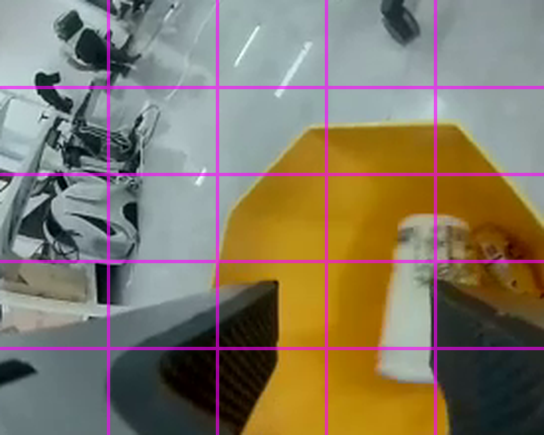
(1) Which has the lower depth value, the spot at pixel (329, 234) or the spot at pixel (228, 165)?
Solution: spot at pixel (329, 234)
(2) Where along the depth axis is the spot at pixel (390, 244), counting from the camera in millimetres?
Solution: 295
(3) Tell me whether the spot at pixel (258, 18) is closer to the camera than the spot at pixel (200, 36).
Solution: yes
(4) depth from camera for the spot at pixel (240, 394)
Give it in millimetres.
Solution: 88
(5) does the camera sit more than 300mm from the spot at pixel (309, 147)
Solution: no
